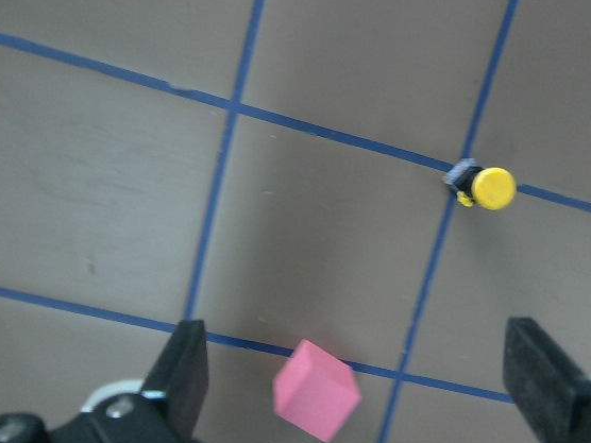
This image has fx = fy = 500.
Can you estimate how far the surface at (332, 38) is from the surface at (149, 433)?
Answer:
Best guess: 0.437 metres.
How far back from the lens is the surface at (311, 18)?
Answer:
Looks like 0.464 metres.
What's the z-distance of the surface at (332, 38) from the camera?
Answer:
The surface at (332, 38) sits about 0.469 metres away.
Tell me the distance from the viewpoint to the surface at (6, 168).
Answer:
About 0.479 metres.
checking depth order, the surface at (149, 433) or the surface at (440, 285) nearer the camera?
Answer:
The surface at (149, 433).
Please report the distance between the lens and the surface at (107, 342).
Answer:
Close to 0.523 metres.
